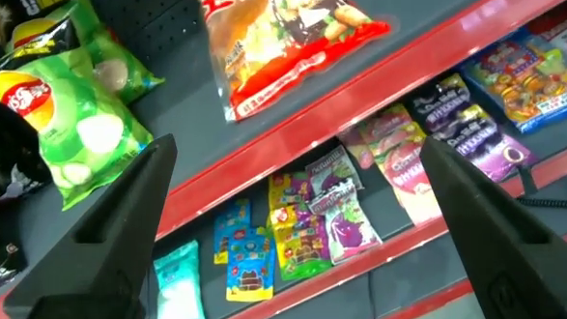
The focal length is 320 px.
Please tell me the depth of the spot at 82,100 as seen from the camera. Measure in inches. 14.3
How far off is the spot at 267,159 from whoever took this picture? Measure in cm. 32.1
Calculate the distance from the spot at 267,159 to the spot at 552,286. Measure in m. 0.264
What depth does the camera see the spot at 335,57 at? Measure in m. 0.312
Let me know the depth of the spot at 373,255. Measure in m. 0.617
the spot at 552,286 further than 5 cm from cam Yes.
